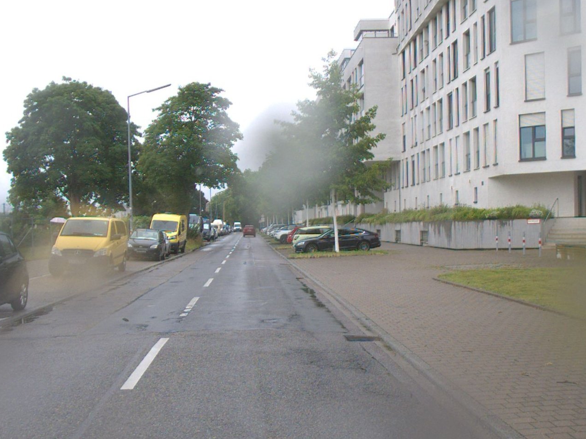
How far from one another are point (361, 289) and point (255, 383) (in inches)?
387

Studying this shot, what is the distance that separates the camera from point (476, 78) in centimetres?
4359

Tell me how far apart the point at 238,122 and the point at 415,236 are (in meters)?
24.5

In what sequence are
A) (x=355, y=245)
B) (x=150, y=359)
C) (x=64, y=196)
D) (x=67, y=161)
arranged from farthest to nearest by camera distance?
(x=64, y=196)
(x=67, y=161)
(x=355, y=245)
(x=150, y=359)

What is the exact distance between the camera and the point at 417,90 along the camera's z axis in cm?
5797

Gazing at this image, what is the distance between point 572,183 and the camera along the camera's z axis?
39.3 metres

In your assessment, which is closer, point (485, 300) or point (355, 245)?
point (485, 300)

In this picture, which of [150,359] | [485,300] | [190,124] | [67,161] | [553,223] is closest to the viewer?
[150,359]

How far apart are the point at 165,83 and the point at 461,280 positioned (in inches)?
1052

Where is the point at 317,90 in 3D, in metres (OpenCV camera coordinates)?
(1.24, -6.26, 37.89)

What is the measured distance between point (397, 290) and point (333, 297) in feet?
5.19

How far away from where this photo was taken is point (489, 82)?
4120cm

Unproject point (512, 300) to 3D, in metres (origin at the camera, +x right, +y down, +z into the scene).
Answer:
(3.88, 1.37, 13.33)

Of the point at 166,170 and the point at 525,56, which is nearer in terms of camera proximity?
the point at 525,56

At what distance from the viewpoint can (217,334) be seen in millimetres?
9974

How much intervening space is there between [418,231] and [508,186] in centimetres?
647

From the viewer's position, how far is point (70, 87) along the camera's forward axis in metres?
73.3

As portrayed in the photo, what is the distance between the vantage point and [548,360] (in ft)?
25.7

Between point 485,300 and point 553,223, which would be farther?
point 553,223

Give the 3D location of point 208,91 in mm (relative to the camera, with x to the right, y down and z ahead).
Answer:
(-7309, -10523, 64100)

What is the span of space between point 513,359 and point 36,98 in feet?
235

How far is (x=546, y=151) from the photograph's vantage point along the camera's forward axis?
38019 mm

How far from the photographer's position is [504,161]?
39433mm
